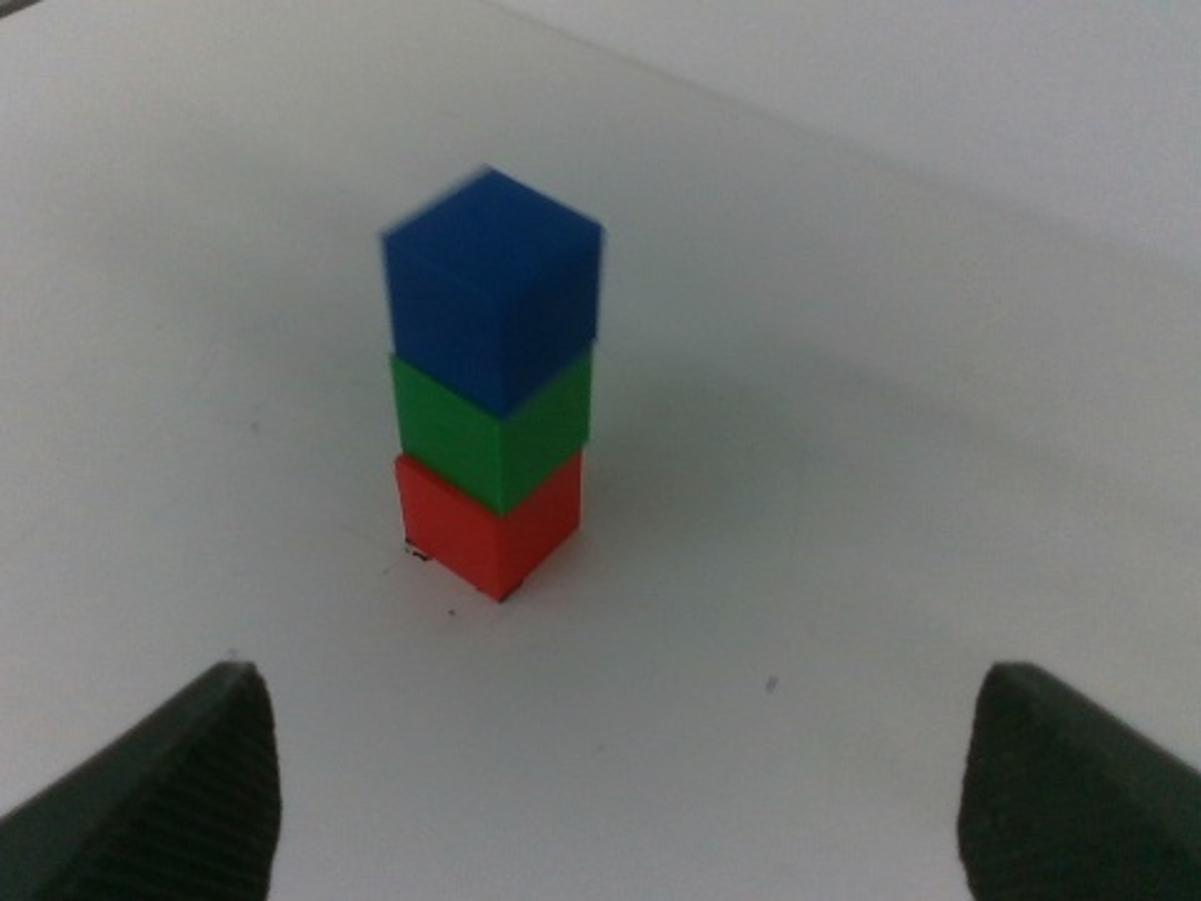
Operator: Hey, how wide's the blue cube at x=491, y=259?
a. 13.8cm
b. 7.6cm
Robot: b
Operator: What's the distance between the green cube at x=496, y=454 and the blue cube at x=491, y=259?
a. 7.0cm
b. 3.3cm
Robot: a
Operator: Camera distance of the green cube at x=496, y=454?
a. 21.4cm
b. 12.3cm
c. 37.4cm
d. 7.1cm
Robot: c
